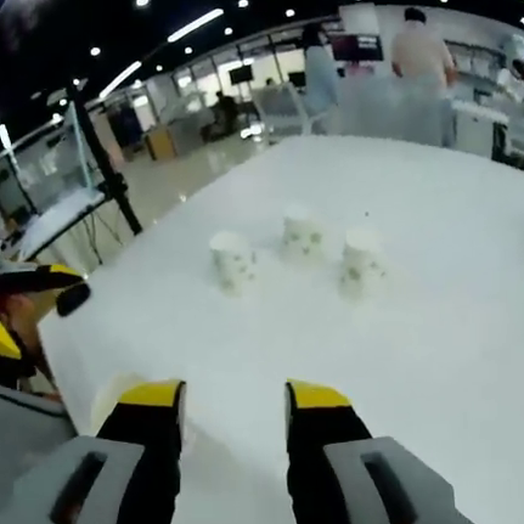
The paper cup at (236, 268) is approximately 62 millimeters in width.
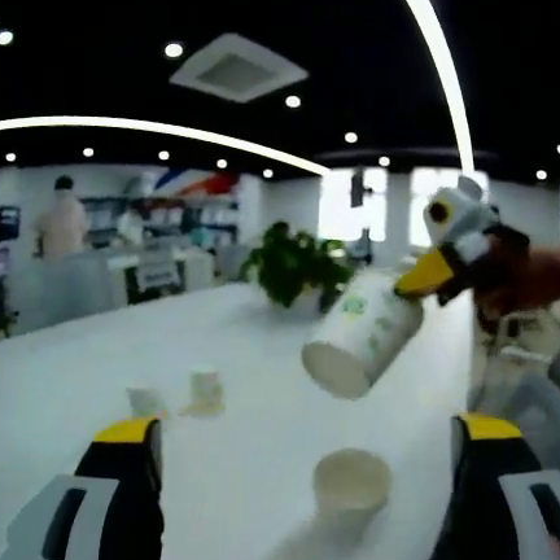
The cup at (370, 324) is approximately 54 millimeters in width.
